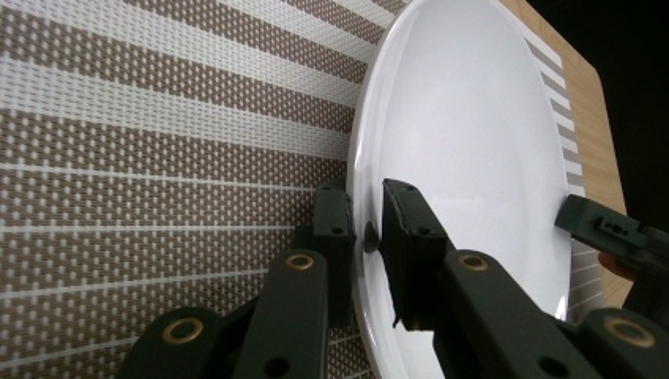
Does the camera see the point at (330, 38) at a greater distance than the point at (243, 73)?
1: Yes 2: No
1
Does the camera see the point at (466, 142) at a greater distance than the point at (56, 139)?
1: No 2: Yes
2
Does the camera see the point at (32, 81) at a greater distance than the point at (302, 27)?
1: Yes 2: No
2
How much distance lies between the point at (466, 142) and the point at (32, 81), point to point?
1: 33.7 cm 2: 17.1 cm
2
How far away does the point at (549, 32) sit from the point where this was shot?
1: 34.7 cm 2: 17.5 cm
1
